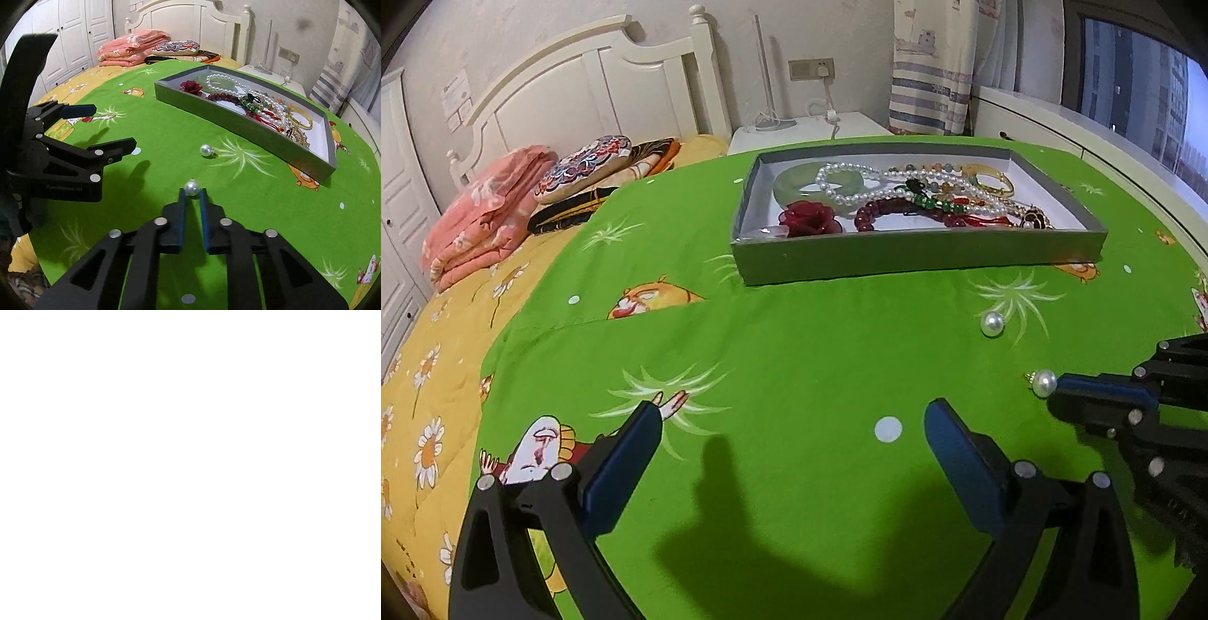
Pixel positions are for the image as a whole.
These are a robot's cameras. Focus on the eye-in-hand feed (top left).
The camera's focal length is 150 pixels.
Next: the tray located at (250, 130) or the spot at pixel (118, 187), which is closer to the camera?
The spot at pixel (118, 187) is the nearer one.

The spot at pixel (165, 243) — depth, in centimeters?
6.4 centimeters, roughly.

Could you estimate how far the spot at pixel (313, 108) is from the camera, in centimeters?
Maybe 20.7 centimeters.

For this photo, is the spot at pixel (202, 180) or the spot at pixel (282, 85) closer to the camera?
It looks like the spot at pixel (202, 180) is nearer.

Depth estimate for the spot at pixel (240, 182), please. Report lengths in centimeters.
Estimated at 13.9 centimeters.

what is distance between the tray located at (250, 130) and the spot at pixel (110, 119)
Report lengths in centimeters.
I get 21.4 centimeters.

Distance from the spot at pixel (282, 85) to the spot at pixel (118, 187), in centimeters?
About 104.4 centimeters, straight-line.

